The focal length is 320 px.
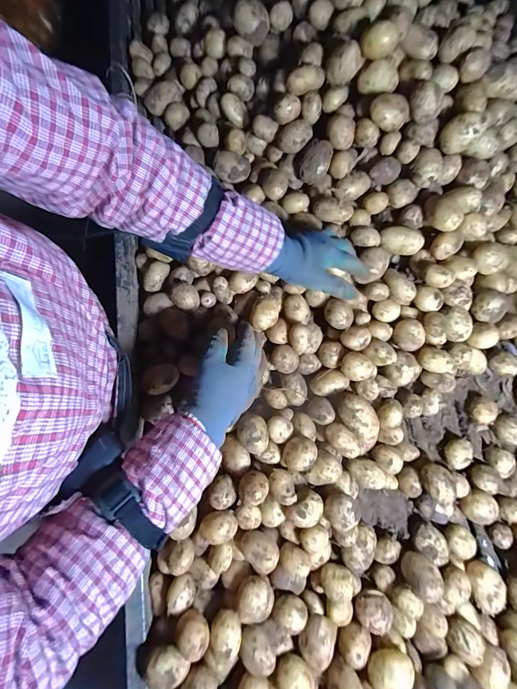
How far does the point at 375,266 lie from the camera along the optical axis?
0.526 m

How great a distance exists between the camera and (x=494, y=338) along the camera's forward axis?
21.29 inches

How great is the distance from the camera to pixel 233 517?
0.457 meters

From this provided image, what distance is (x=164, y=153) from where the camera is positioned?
0.304 metres

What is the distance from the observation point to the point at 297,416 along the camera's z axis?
533 mm

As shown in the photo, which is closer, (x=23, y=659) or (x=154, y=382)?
(x=23, y=659)

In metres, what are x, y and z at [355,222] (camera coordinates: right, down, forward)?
(0.164, -0.213, 0.555)

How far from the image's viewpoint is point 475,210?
532mm

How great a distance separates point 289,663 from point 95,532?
1.088 feet

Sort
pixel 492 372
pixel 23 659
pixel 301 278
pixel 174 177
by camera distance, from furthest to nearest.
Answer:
pixel 492 372 > pixel 301 278 > pixel 174 177 > pixel 23 659

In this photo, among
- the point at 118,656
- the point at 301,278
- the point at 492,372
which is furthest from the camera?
the point at 492,372

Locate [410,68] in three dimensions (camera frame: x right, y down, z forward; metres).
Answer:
(0.239, -0.443, 0.501)

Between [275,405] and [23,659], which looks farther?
[275,405]

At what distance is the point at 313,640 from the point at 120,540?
30.9 cm

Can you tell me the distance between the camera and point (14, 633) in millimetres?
228

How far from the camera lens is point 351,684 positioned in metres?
0.432

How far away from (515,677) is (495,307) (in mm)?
495

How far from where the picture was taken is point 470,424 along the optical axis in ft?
1.911

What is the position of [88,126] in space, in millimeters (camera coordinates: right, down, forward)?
(-133, -170, 230)

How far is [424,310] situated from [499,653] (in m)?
0.464

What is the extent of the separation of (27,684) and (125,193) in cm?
38.9

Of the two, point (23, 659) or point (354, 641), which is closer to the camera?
point (23, 659)

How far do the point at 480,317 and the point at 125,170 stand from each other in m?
0.565
